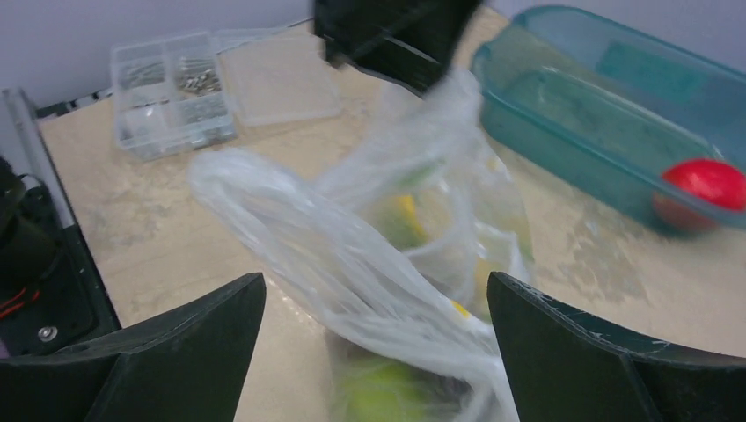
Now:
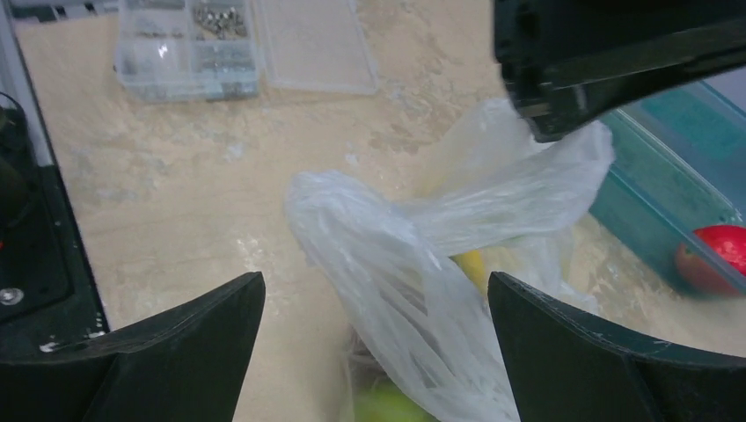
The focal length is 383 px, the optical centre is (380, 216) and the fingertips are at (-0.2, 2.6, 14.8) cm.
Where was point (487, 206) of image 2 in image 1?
[372, 153]
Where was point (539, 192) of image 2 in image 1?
[411, 132]
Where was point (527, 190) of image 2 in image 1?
[401, 133]
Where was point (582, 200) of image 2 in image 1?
[451, 130]
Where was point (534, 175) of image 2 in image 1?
[406, 121]
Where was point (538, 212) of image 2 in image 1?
[414, 146]
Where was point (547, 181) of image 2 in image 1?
[417, 122]
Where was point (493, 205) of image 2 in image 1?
[377, 151]
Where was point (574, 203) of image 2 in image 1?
[440, 133]
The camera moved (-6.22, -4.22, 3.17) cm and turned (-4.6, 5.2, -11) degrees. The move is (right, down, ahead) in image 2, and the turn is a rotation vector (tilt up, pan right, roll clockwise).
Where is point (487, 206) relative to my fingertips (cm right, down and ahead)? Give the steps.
Same point in image 1: (372, 153)
Lens distortion: small
Corrected for the turn = (372, 153) rotated by (4.6, -5.2, 11) degrees = (352, 117)
Parallax in x = 352 - 487 = -135 px
Pixels from centre = 352 - 380 = -28 px
Depth = (focal length * move right - pixels from centre * move ahead) / parallax = (383 * (-6.22) - (-28) * 3.17) / (-135) = (-2382.26 - (-88.76)) / (-135) = -2293.5 / (-135) = 17.0 cm
Right of the camera = (x - centre x) * depth / focal length = (487 - 380) * 17.0 / 383 = 4.7 cm
Down from the camera = (y - centre y) * depth / focal length = (206 - 216) * 17.0 / 383 = -0.4 cm
From the fingertips = (right, down, depth) - fingertips = (4.7, -0.4, 17.0) - (-0.2, 2.6, 14.8) = (4.9, -3.0, 2.2) cm
Between the fingers? no
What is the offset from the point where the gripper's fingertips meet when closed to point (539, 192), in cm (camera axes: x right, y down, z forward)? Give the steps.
Same point in image 1: (411, 132)
Lens distortion: small
Corrected for the turn = (411, 132) rotated by (4.6, -5.2, 11) degrees = (395, 104)
Parallax in x = 395 - 539 = -144 px
Pixels from centre = 395 - 380 = 15 px
Depth = (focal length * move right - pixels from centre * move ahead) / parallax = (383 * (-6.22) - 15 * 3.17) / (-144) = (-2382.26 - 47.55) / (-144) = -2429.81 / (-144) = 16.9 cm
Right of the camera = (x - centre x) * depth / focal length = (539 - 380) * 16.9 / 383 = 7.0 cm
Down from the camera = (y - centre y) * depth / focal length = (192 - 216) * 16.9 / 383 = -1.1 cm
From the fingertips = (right, down, depth) - fingertips = (7.0, -1.1, 16.9) - (-0.2, 2.6, 14.8) = (7.2, -3.7, 2.1) cm
Between the fingers? no
